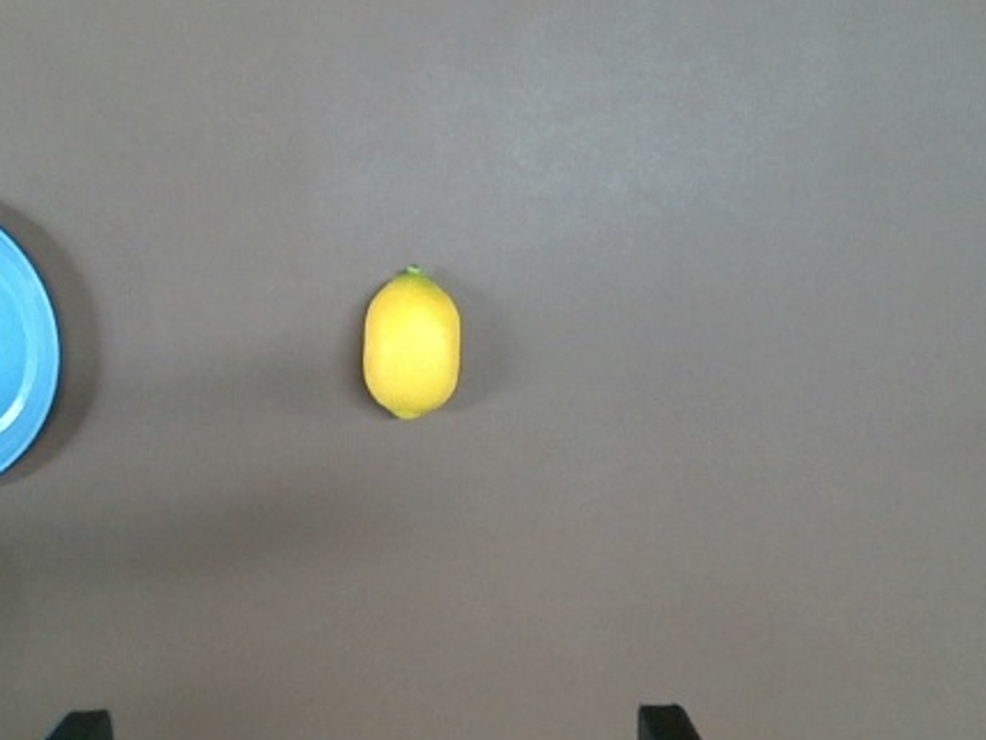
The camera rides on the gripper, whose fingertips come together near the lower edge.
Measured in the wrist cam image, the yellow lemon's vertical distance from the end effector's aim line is 6 centimeters up.
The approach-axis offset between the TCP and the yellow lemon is 37 centimeters.
